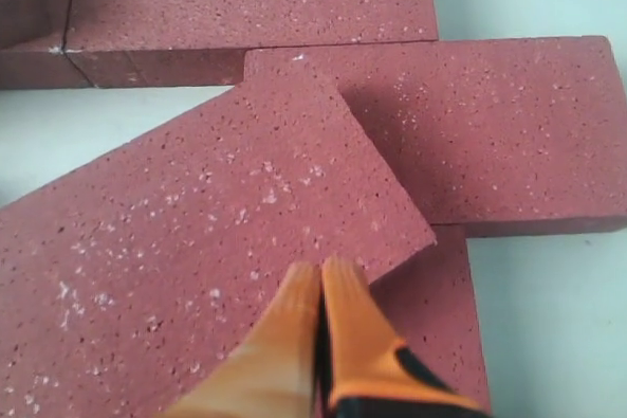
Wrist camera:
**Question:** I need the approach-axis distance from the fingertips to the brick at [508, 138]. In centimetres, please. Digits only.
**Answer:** 19.6

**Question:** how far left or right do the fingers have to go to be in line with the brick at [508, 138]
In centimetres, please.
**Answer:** right: 11.2

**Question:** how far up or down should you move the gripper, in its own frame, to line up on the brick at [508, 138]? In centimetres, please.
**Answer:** down: 2.5

